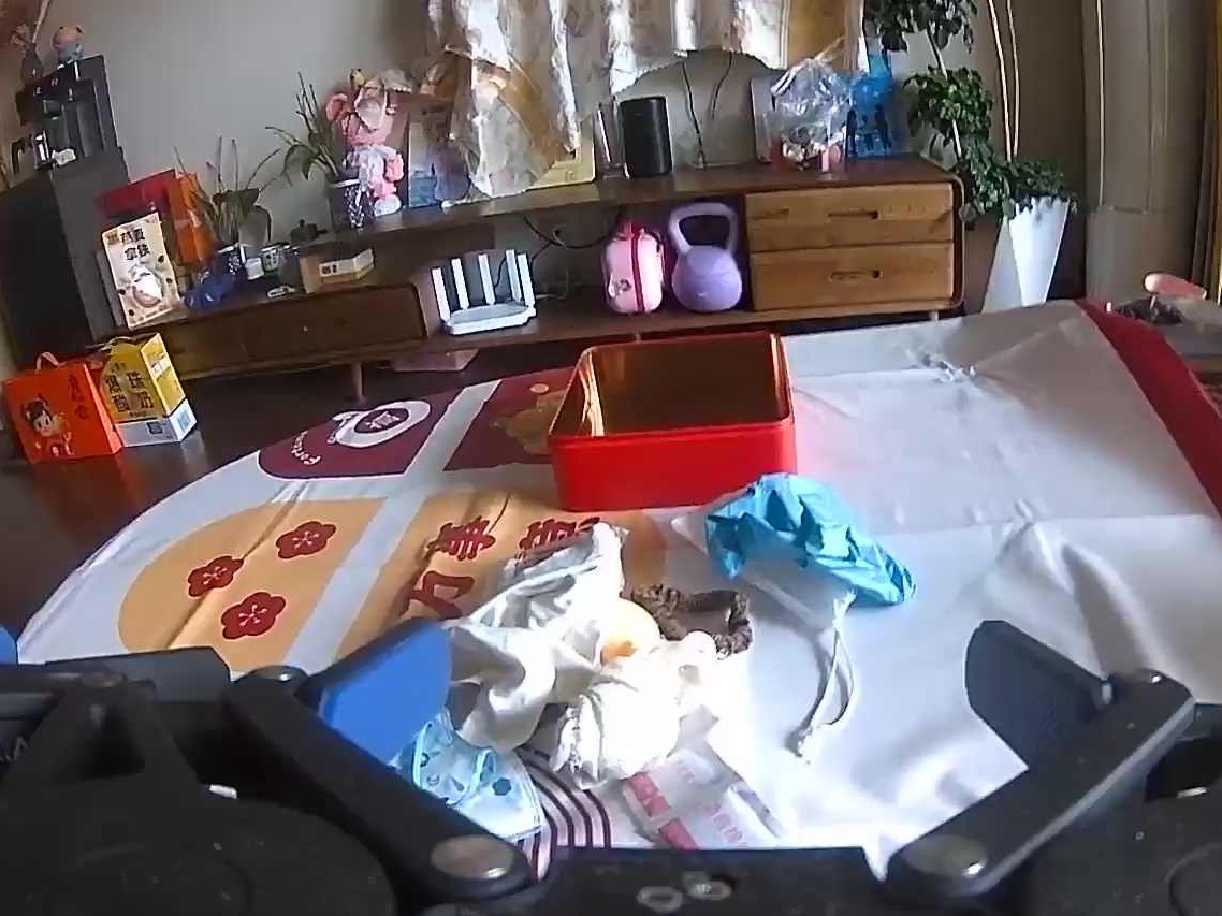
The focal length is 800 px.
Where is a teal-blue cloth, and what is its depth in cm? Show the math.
Position in the image: (785, 514)
Endpoints: (707, 516), (881, 548)
Size in the image = √((881 - 707)² + (548 - 516)²) = 177 px
Actual size ≈ 10.7 cm
Distance from the camera = focal length × actual size / size in the image = 800 × 10.7 / 177 = 48.4 cm
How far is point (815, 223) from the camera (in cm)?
182.0
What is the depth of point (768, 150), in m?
2.015
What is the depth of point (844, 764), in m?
0.365
